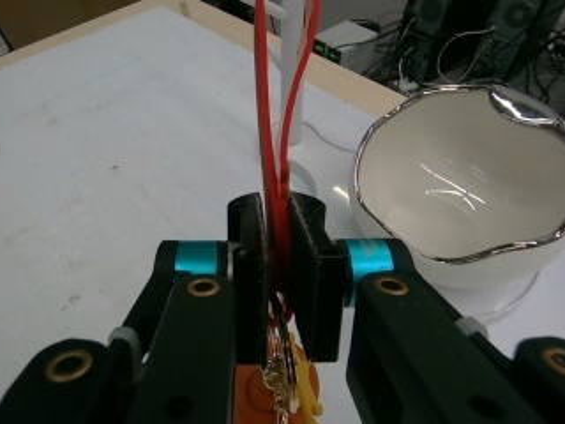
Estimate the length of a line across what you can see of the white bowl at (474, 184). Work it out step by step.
Actual size ≈ 13.0 cm
Opposite edges: (383, 118), (562, 248)
Size in the image = √((562 - 383)² + (248 - 118)²) = 221 px
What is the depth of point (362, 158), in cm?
26.7
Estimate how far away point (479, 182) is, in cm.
27.6
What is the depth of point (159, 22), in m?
0.598
